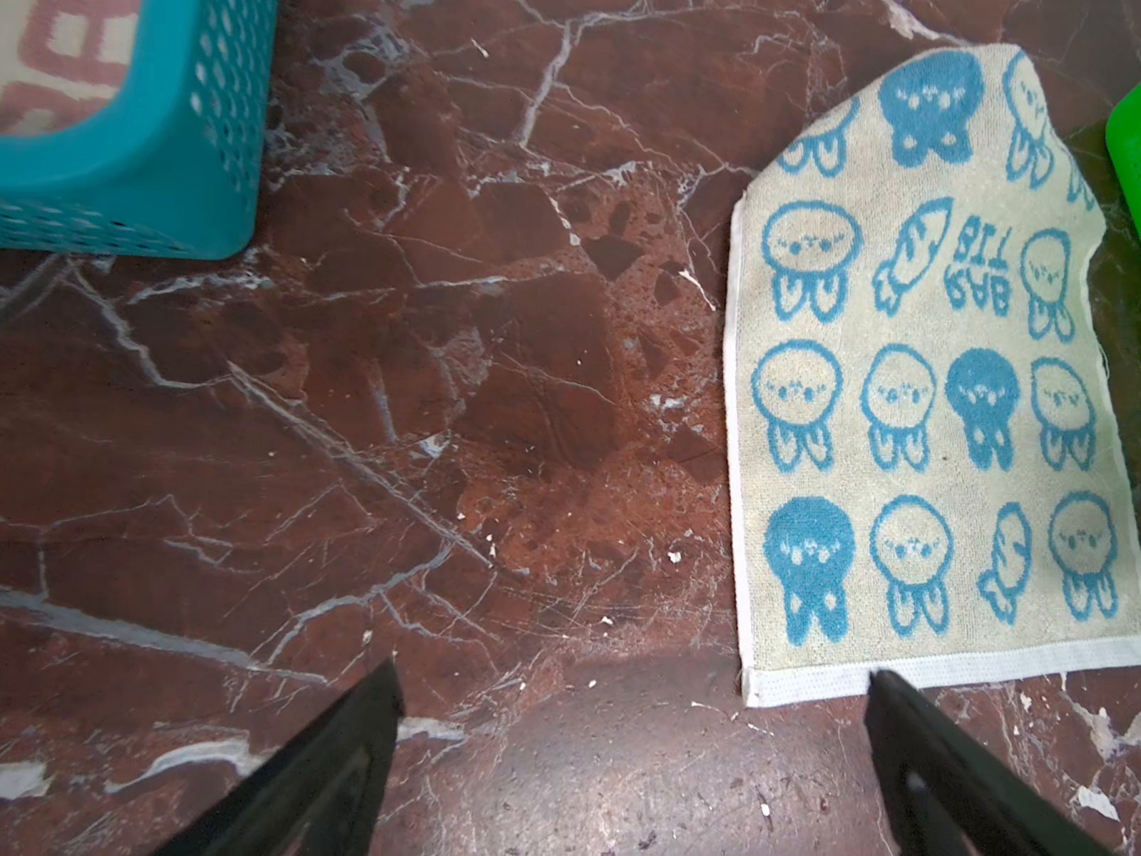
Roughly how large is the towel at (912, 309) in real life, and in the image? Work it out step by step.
Physical size ≈ 31.3 cm
Edges: (886, 75), (955, 683)
Size in the image = √((955 - 886)² + (683 - 75)²) = 612 px
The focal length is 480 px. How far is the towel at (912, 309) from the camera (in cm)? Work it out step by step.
Depth = focal length · physical size / size in the image = 480 · 31.3 / 612 = 24.5 cm
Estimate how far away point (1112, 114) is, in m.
0.329
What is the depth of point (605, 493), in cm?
23.2
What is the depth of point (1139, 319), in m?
0.320
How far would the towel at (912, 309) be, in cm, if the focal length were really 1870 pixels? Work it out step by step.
Depth = focal length · physical size / size in the image = 1870 · 31.3 / 612 = 95.6 cm
